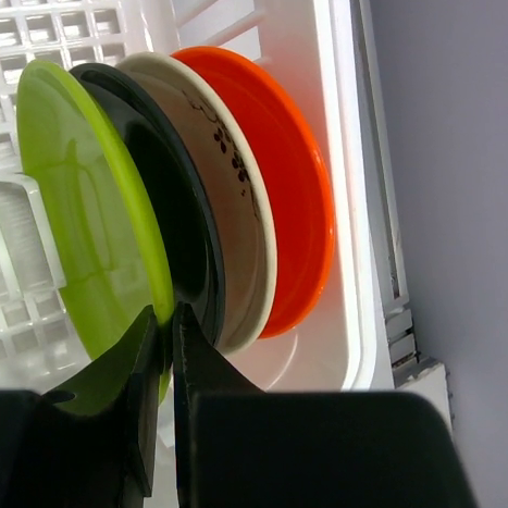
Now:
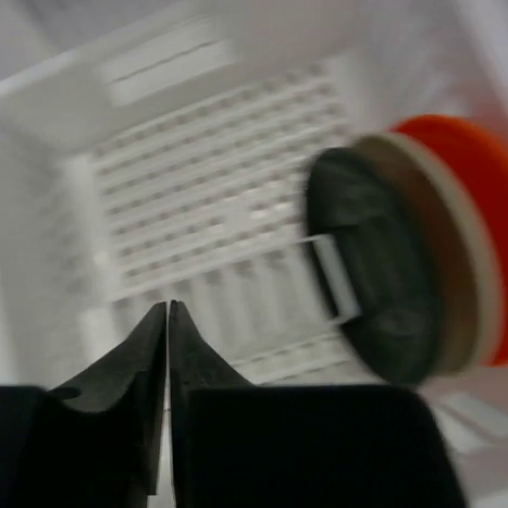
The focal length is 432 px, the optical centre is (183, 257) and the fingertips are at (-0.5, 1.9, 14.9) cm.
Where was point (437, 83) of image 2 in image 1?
[239, 14]
